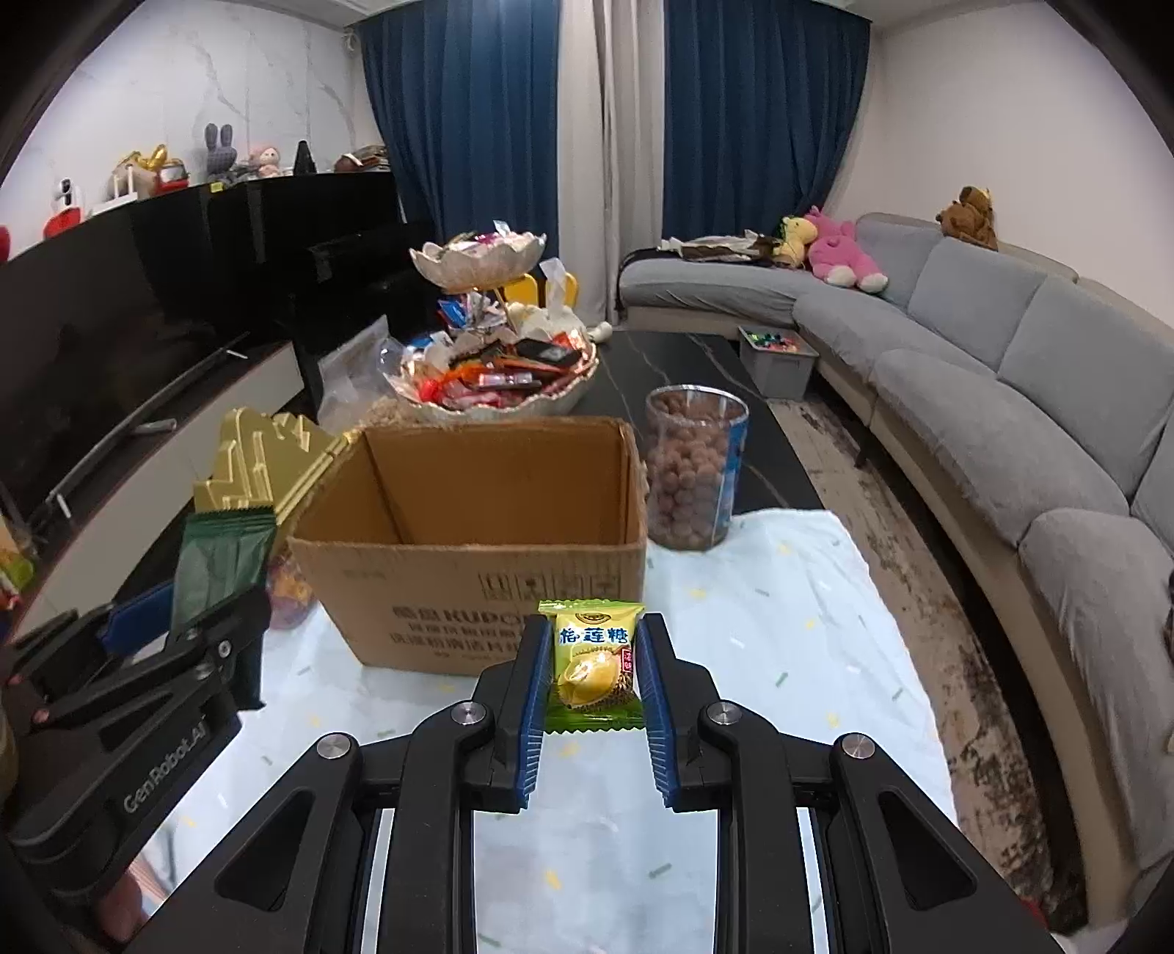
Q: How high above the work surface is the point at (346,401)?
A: About 10.8 cm
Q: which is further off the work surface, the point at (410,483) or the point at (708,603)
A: The point at (410,483)
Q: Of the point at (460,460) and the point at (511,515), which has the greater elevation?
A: The point at (460,460)
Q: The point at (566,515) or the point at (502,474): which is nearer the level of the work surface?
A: The point at (566,515)
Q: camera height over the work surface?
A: About 31.9 cm
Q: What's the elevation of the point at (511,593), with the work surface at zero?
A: About 11.4 cm
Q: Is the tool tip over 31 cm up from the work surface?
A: No
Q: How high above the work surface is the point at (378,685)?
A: About 0.0 cm
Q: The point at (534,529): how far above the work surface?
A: About 4.0 cm
